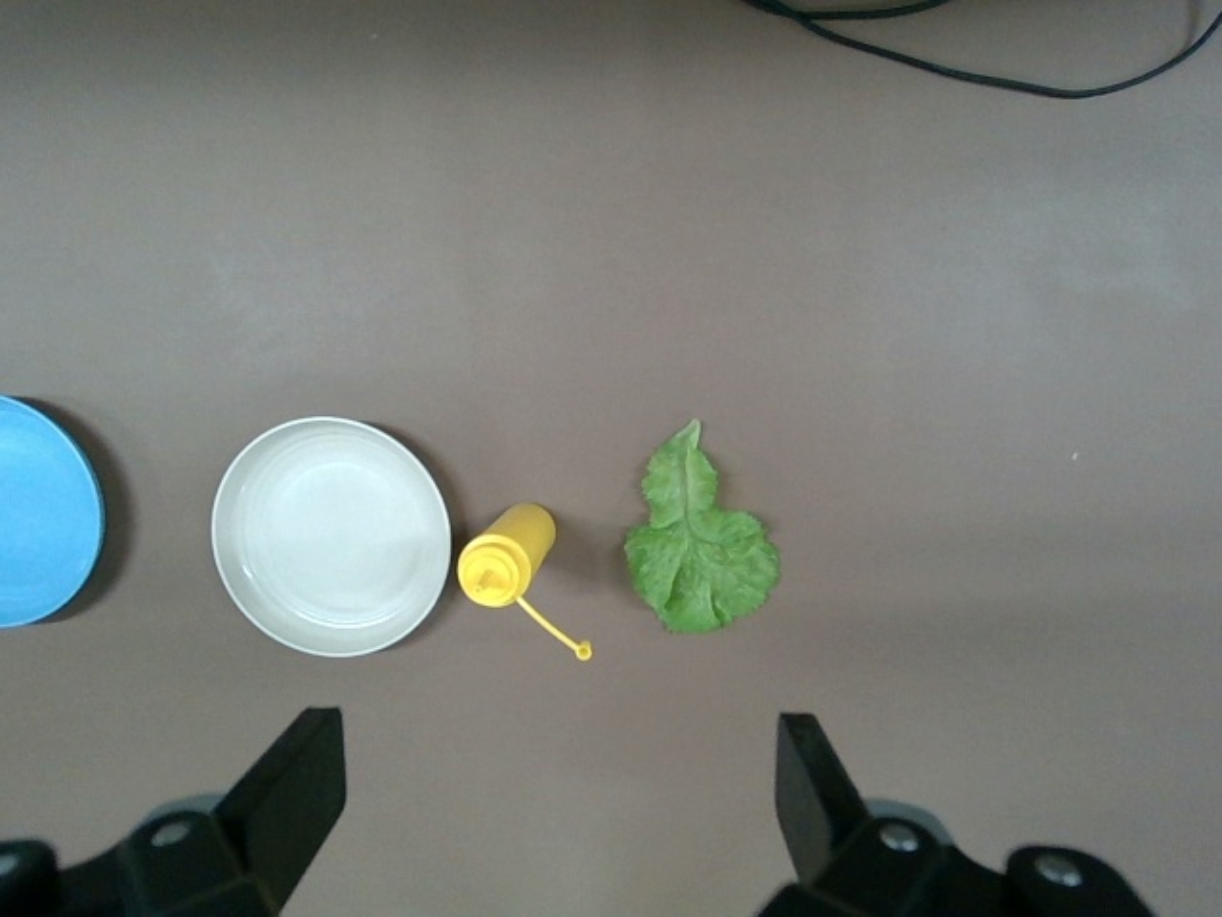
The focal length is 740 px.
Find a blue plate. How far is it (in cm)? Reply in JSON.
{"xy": [39, 511], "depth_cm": 61.3}
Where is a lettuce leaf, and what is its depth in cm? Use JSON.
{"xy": [699, 547], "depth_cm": 58.9}
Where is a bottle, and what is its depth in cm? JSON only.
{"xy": [506, 554], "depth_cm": 46.0}
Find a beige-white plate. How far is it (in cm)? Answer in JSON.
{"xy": [333, 535], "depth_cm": 61.9}
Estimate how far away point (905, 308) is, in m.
0.578
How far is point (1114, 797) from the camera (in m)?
0.614
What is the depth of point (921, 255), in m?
0.573
